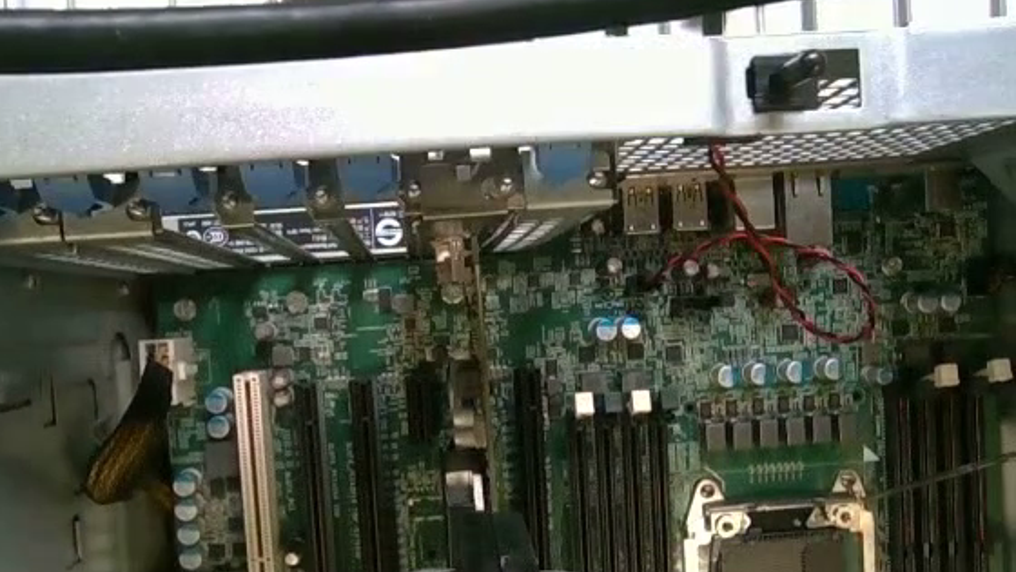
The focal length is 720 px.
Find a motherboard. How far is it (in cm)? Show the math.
Position in the image: (630, 394)
Edges: (173, 461), (997, 433)
Span in the image = sqrt((997 - 173)^2 + (461 - 433)^2) = 824 px
Real span ≈ 31.9 cm
Depth = focal length * real span / span in the image = 720 * 31.9 / 824 = 27.9 cm
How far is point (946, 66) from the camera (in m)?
0.119
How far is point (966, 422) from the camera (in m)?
0.275
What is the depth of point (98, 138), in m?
0.114
